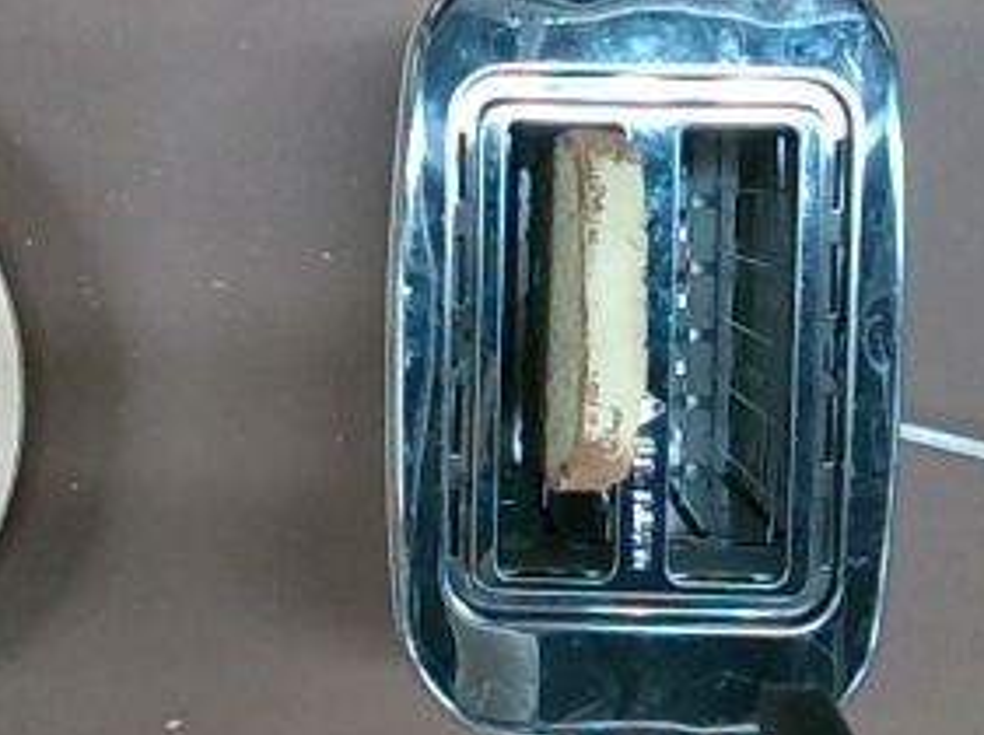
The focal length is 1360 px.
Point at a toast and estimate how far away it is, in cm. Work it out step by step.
Position in the image: (593, 306)
Edges: (595, 127), (595, 495)
Size in the image = 495 − 127 = 368 px
Physical size ≈ 11.1 cm
Distance = focal length × physical size / size in the image = 1360 × 11.1 / 368 = 41.0 cm
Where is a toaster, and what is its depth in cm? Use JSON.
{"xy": [523, 659], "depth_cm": 41.7}
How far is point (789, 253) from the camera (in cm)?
41.8
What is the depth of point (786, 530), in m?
0.427
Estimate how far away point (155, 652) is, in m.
0.600
